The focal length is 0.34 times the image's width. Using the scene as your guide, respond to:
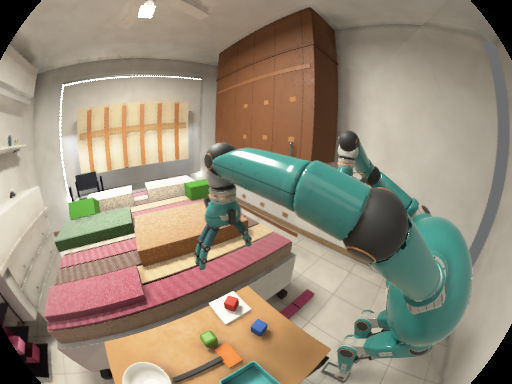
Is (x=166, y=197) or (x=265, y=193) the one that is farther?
(x=166, y=197)

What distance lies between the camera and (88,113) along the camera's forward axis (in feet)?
4.26

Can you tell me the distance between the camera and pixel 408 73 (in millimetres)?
867

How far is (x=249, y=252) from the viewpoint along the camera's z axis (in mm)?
979

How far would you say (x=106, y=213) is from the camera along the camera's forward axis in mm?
1086

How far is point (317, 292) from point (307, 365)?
1.23 metres

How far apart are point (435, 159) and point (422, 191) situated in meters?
0.32

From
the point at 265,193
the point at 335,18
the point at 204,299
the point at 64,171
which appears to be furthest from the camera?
the point at 64,171

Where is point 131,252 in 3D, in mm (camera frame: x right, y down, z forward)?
(-776, 377, 841)

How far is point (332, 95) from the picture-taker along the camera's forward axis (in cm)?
142.4

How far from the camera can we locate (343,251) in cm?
179.0

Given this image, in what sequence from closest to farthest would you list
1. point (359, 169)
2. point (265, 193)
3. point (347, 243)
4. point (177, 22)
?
point (347, 243) < point (265, 193) < point (359, 169) < point (177, 22)

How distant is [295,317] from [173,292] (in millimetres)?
1004

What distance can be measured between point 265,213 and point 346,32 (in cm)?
277.9

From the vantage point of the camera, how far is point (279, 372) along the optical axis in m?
0.28

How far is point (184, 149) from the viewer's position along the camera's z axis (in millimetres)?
2425

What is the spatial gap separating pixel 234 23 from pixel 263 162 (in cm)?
218.0

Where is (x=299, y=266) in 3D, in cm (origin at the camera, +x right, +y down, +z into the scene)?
(47.2, 80.8, 172.3)

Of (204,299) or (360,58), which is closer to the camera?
(204,299)

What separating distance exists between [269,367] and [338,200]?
1.607ft

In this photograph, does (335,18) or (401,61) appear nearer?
(401,61)

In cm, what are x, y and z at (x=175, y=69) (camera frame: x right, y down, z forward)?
(-134.9, -205.3, 218.0)

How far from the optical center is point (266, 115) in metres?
1.68
